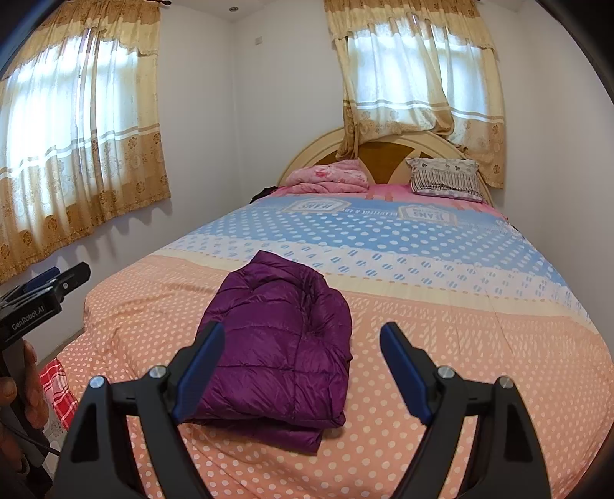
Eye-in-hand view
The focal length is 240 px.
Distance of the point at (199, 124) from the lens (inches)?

70.7 in

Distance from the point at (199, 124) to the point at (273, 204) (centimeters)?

132.2 cm

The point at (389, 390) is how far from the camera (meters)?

0.278 m

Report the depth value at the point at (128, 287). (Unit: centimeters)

59.9 cm

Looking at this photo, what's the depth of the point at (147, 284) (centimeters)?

60.7 cm

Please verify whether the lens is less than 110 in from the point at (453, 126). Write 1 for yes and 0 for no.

1

